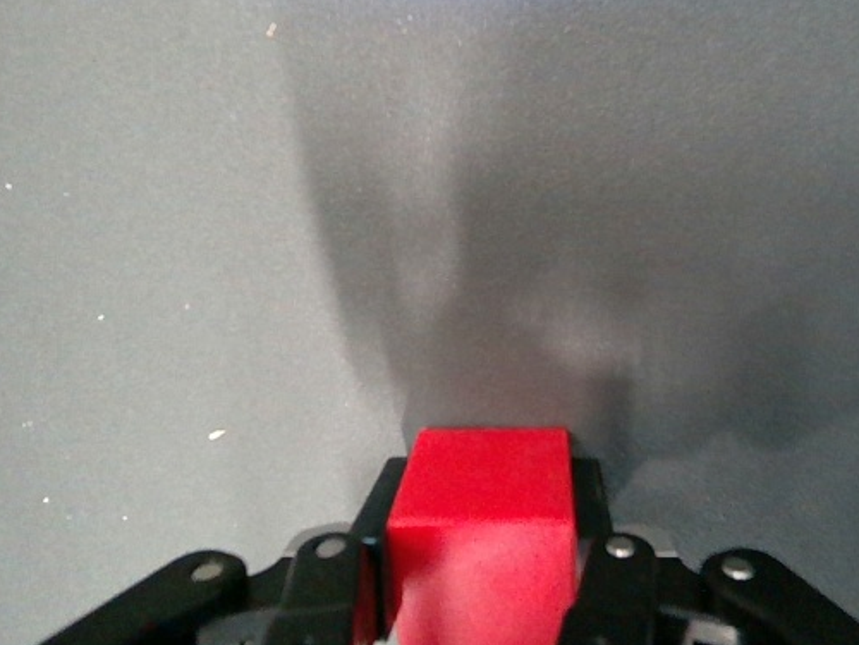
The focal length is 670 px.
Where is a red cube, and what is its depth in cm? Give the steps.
Pixel: (480, 525)
Edges: (389, 550), (576, 550)
Size in pixels = 576 − 389 = 187 px
Physical size ≈ 3.3 cm
Distance from the camera = focal length × physical size / size in pixels = 670 × 3.3 / 187 = 11.8 cm
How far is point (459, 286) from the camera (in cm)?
14.0
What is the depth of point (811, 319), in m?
0.134
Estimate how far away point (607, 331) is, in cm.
14.0
